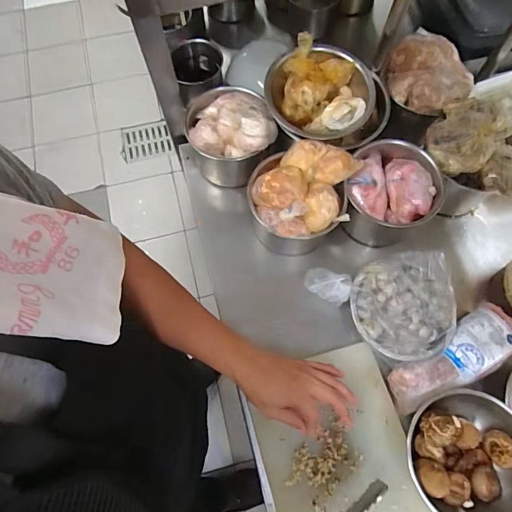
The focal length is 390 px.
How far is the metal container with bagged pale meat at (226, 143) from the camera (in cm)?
68.4
